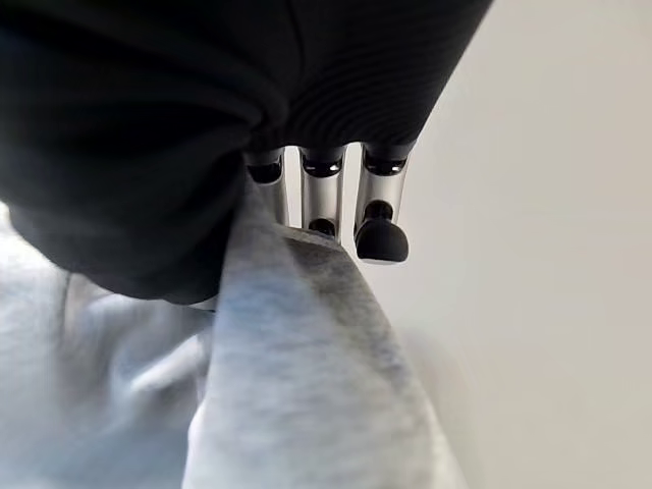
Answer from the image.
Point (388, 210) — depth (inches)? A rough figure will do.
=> From the lens, point (388, 210) is about 6in away.
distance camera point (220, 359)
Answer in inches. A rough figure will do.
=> The scene depth at point (220, 359) is 3in.
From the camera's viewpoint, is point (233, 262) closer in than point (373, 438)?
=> no
